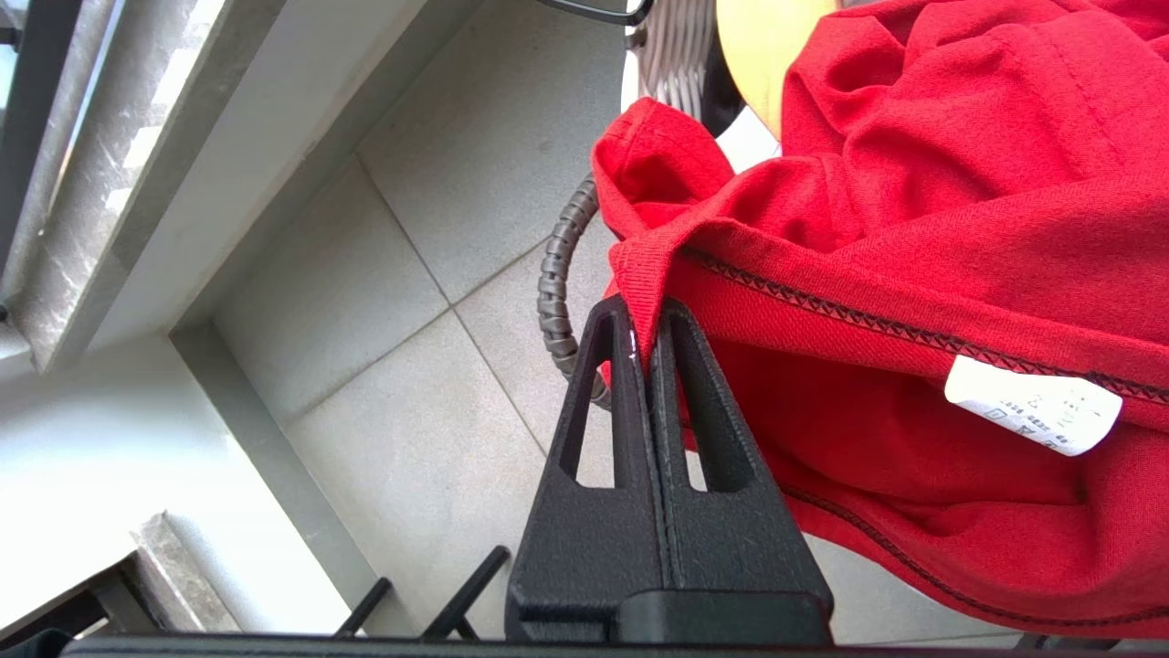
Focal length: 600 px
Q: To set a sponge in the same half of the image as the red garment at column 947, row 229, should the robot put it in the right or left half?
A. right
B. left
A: A. right
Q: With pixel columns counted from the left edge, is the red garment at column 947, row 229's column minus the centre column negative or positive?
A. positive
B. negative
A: A. positive
